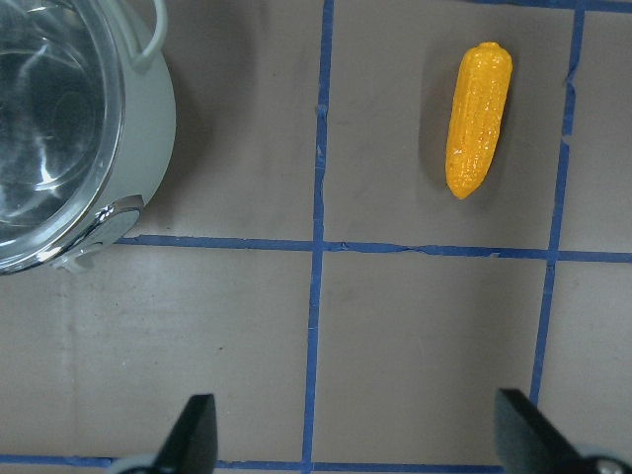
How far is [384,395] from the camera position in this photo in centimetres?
47.6

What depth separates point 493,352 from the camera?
47.2cm

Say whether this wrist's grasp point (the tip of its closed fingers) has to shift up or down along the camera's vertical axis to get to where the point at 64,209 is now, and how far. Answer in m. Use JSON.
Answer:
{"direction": "up", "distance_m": 0.077}

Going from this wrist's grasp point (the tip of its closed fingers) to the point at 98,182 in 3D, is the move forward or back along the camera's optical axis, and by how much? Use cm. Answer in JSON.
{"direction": "forward", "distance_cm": 14.8}

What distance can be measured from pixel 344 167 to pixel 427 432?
0.292 metres

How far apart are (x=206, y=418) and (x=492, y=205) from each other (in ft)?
1.254

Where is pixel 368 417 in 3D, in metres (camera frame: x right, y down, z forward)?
(0.049, 0.193, 0.479)

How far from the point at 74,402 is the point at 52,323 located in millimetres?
86

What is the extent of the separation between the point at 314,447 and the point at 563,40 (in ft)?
1.554

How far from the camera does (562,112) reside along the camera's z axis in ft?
1.433

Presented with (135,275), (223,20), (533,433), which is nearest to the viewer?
(533,433)

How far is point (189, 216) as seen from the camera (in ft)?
1.452

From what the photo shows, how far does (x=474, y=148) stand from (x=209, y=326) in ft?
1.001

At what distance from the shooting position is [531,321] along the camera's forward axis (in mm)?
468

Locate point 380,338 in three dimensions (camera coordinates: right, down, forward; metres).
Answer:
(0.060, 0.107, 0.466)

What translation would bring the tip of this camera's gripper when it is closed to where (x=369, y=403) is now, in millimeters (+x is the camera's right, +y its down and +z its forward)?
(39, 117, 317)

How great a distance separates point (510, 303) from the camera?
46.5 cm

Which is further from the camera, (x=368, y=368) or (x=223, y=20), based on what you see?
(x=368, y=368)

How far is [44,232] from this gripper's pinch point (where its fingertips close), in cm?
26.2

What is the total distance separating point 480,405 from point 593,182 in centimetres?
25.5

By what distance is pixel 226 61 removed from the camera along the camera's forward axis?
42.1cm

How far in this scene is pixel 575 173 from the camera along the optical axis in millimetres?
446

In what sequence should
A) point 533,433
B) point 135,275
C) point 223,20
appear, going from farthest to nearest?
point 135,275, point 223,20, point 533,433

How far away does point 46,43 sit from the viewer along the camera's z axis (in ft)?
1.231

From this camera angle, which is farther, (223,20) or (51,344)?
(51,344)

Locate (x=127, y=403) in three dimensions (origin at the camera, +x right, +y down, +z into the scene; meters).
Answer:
(-0.200, 0.175, 0.470)

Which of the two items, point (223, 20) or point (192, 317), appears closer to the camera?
point (223, 20)
